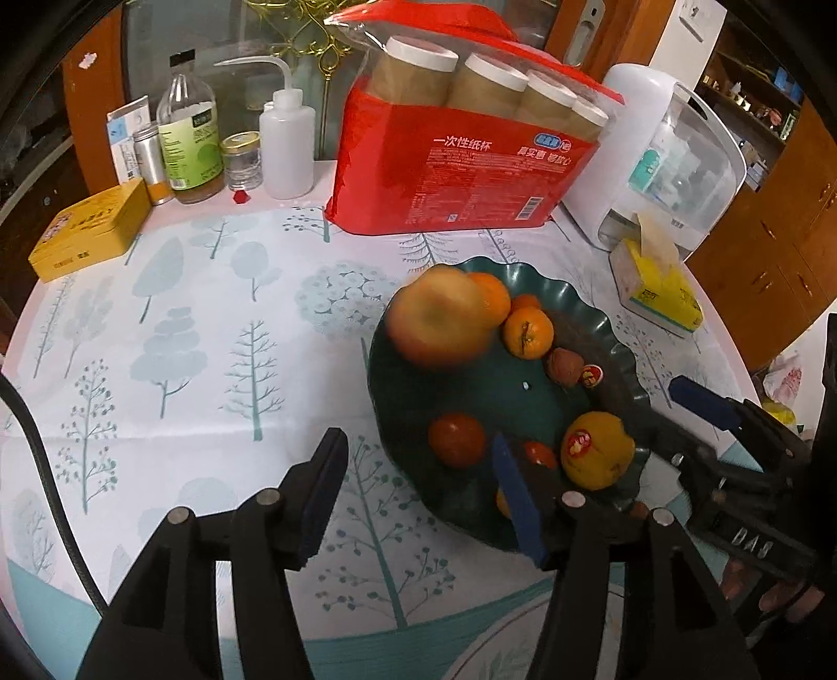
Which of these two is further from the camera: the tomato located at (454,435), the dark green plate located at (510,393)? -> the dark green plate
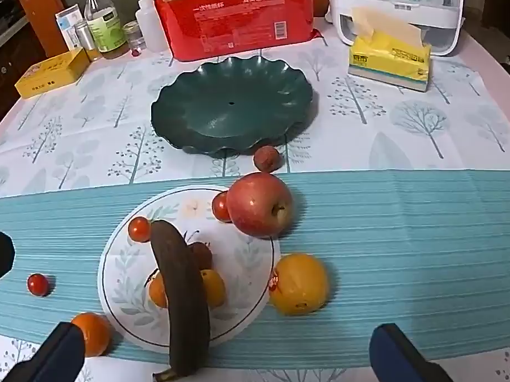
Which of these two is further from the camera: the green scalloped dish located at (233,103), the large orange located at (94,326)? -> the green scalloped dish
